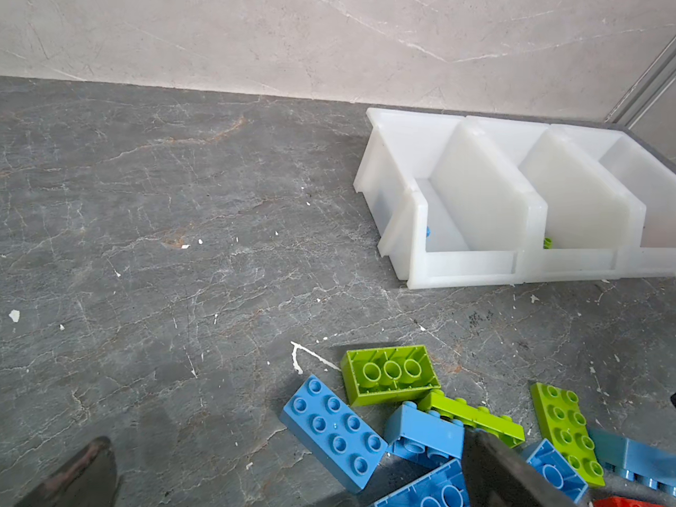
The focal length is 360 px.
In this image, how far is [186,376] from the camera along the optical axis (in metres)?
0.24

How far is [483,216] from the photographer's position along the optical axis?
383mm

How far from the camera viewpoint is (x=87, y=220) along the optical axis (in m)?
0.29

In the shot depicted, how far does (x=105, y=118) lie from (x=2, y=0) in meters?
0.17

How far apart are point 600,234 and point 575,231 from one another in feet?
0.09

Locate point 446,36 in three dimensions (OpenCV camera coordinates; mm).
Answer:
(163, -314, 579)

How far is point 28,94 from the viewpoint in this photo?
1.229 feet

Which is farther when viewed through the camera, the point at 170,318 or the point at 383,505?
the point at 170,318

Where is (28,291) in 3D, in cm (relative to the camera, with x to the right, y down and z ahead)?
(-23.3, 2.6, 24.0)

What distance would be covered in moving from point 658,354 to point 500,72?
1.554 feet

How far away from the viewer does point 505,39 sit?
0.62 metres

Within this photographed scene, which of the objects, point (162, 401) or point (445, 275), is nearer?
point (162, 401)

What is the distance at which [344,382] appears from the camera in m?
0.27

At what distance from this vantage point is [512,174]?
14.41 inches

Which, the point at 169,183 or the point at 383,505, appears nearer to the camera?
the point at 383,505

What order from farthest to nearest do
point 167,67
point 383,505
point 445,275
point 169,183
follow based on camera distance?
1. point 167,67
2. point 169,183
3. point 445,275
4. point 383,505

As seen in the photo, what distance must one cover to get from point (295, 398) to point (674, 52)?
36.15 inches

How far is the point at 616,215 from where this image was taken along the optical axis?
39.5cm

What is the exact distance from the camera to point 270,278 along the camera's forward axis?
310 millimetres

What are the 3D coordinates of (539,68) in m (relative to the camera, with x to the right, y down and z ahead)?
(0.348, -0.304, 0.680)

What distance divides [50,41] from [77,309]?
36.9 centimetres

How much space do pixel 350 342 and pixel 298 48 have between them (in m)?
0.42

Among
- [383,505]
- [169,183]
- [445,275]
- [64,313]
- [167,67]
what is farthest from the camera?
[167,67]
